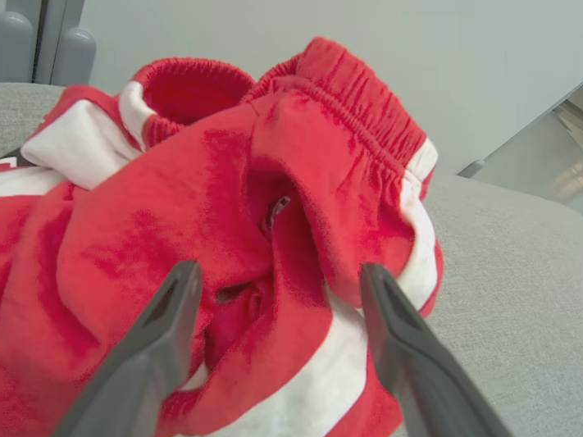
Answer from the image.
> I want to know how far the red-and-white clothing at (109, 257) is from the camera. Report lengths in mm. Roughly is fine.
109
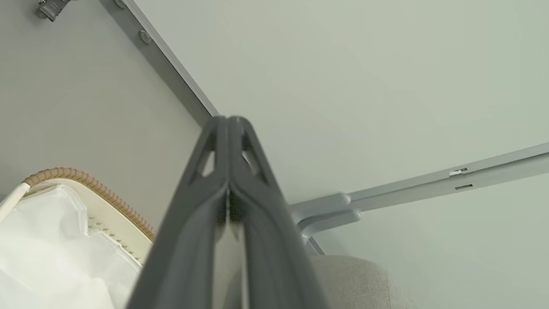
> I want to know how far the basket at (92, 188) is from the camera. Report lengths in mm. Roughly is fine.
423
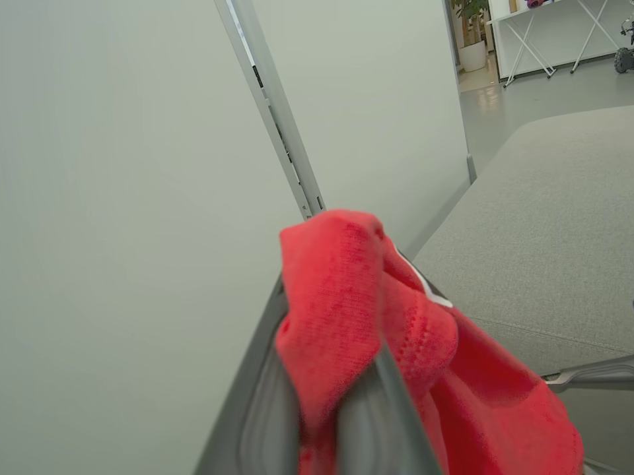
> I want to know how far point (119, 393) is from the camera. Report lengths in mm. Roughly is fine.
518
